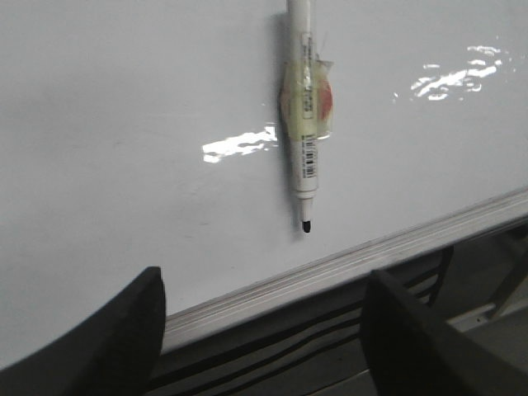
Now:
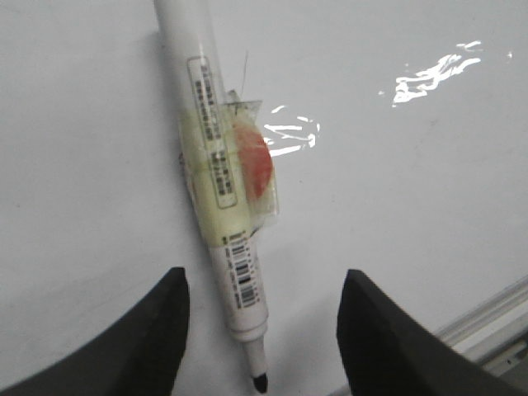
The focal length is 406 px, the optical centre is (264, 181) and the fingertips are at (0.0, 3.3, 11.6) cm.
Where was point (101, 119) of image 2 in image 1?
[237, 61]
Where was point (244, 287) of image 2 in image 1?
[309, 166]
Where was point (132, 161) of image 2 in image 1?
[250, 89]
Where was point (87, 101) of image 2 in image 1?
[231, 50]
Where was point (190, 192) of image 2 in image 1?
[284, 111]
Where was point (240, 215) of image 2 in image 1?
[313, 125]
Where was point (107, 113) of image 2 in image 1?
[241, 59]
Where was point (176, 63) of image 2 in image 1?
[295, 34]
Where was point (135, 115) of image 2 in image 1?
[257, 62]
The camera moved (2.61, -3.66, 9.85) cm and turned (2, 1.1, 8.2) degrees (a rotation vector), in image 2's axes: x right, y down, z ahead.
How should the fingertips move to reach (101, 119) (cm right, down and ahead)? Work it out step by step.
Same point in image 1: (237, 61)
Lens distortion: small
Corrected for the turn = (237, 61) rotated by (-2, -1.1, -8.2) degrees = (214, 82)
Disparity in x = 214 − 101 = 113 px
Pixels from centre = 214 − 264 = -50 px
Depth = (focal length × move right − pixels from centre × move ahead) ÷ disparity = (406 × 2.61 − (-50) × 9.85) ÷ 113 = (1059.66 − (-492.5)) ÷ 113 = 1552.16 ÷ 113 = 13.7 cm
Right of the camera = (x − centre x) × depth ÷ focal length = (101 − 264) × 13.7 ÷ 406 = -5.5 cm
Down from the camera = (y − centre y) × depth ÷ focal length = (119 − 181) × 13.7 ÷ 406 = -2.1 cm
From the fingertips = (right, down, depth) − fingertips = (-5.5, -2.1, 13.7) − (0.0, 3.3, 11.6) = (-5.5, -5.4, 2.1) cm
Between the fingers? no
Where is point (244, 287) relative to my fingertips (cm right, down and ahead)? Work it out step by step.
Same point in image 1: (309, 166)
Lens distortion: small
Corrected for the turn = (309, 166) rotated by (-2, -1.1, -8.2) degrees = (300, 174)
Disparity in y = 174 − 287 = -113 px
Pixels from centre = 174 − 181 = -7 px
Depth = (focal length × move down − pixels from centre × move ahead) ÷ disparity = (406 × (-3.66) − (-7) × 9.85) ÷ (-113) = (-1485.96 − (-68.95)) ÷ (-113) = -1417.01 ÷ (-113) = 12.5 cm
Right of the camera = (x − centre x) × depth ÷ focal length = (244 − 264) × 12.5 ÷ 406 = -0.6 cm
Down from the camera = (y − centre y) × depth ÷ focal length = (287 − 181) × 12.5 ÷ 406 = 3.3 cm
From the fingertips = (right, down, depth) − fingertips = (-0.6, 3.3, 12.5) − (0.0, 3.3, 11.6) = (-0.6, 0.0, 0.9) cm
Between the fingers? maybe
